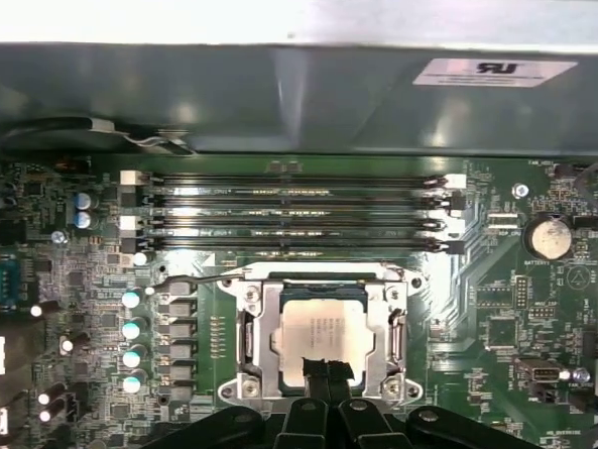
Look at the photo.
Query: Is it the spot at pixel (x=503, y=79) or the spot at pixel (x=244, y=256) that's closer to the camera?
Result: The spot at pixel (x=503, y=79)
Query: What is the depth value of the spot at pixel (x=115, y=213)? Roughly is fine.
Result: About 8 inches
Query: From the spot at pixel (x=244, y=256), how far is the spot at pixel (x=73, y=275)? Roughly is fine.
Result: About 3 inches
Query: What's the distance from my viewpoint to the spot at pixel (x=73, y=275)? Roughly is fine.
Result: About 8 inches
Query: From this vantage point, how far off is the spot at pixel (x=456, y=365)? Roughly is fine.
Result: About 8 inches
Query: Measure the straight-line distance from the spot at pixel (x=230, y=251) to the spot at pixel (x=503, y=79). Roughly is fine.
Result: About 6 inches
